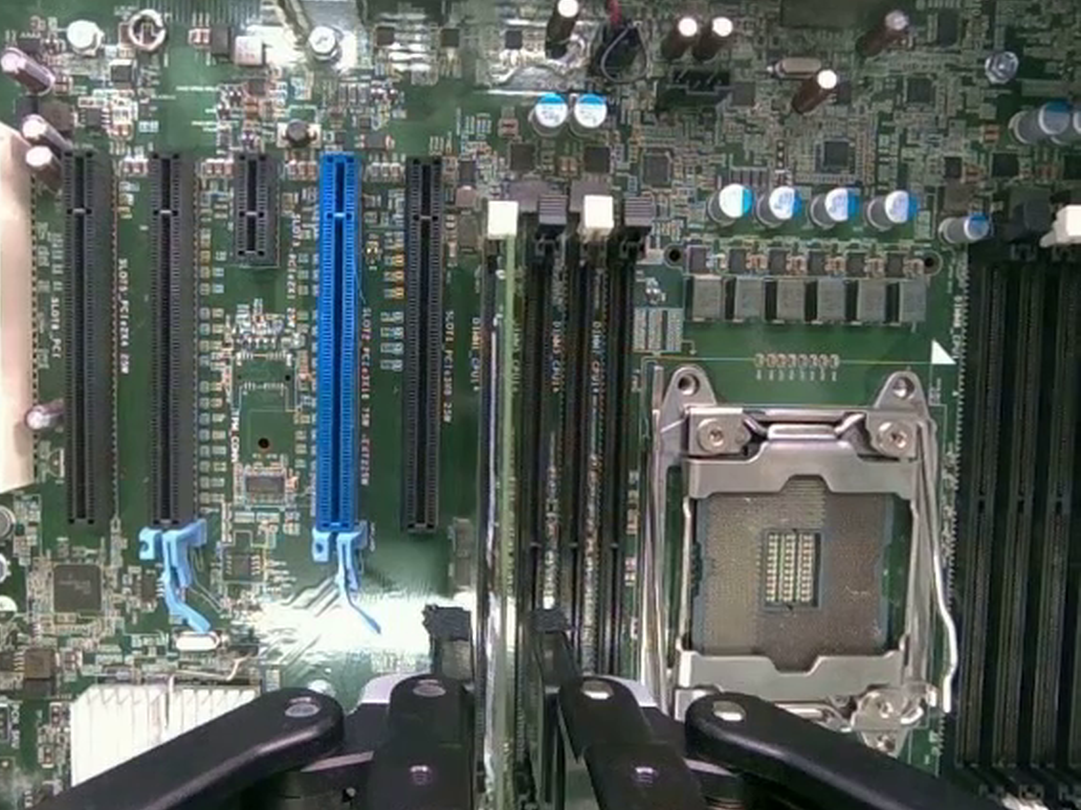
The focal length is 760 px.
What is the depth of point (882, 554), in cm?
19.3
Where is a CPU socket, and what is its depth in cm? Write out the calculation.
Pixel: (806, 598)
Edges: (644, 555), (942, 563)
Span in pixels = √((942 - 644)² + (563 - 555)²) = 298 px
Real span ≈ 7.6 cm
Depth = focal length · real span / span in pixels = 760 · 7.6 / 298 = 19.4 cm
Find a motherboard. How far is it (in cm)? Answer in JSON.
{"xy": [347, 320], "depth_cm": 18.1}
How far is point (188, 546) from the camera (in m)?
0.184
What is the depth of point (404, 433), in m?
0.188
